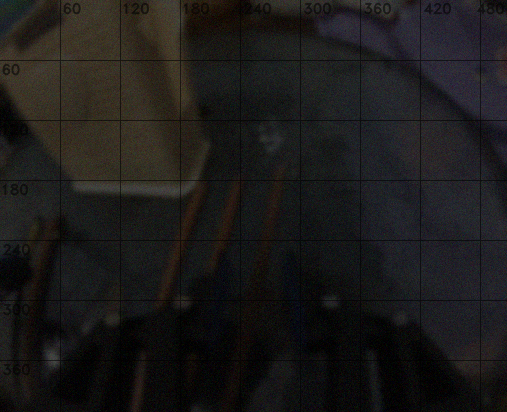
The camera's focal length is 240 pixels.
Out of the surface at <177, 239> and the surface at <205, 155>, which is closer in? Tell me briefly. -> Looks like the surface at <177, 239>.
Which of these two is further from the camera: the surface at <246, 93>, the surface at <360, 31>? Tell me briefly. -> The surface at <360, 31> is more distant.
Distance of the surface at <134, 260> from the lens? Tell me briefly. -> Roughly 0.138 meters from the viewpoint.
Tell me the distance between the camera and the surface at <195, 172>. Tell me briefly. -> It's roughly 0.170 meters from the lens.
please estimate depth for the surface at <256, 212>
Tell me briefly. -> Around 0.155 meters.
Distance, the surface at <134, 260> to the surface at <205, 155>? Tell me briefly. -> 0.097 meters or so.
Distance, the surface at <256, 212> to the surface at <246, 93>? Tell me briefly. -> Looks like 0.164 meters.
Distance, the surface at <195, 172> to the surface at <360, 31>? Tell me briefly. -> That's roughly 0.615 meters.
